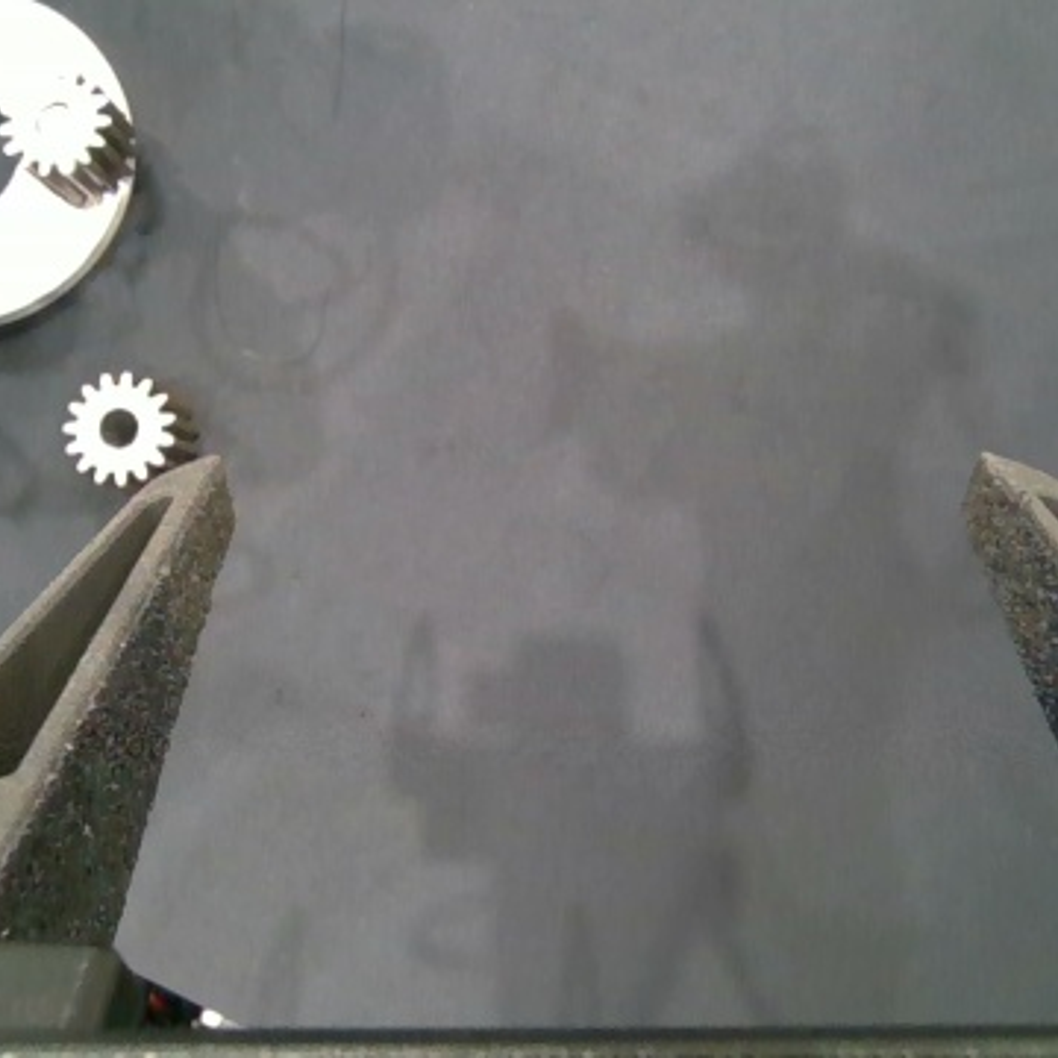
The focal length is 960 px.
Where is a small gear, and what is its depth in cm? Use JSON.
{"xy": [133, 436], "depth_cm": 36.0}
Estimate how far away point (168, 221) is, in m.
0.38
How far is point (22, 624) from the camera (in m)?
0.09
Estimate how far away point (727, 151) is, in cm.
37.2
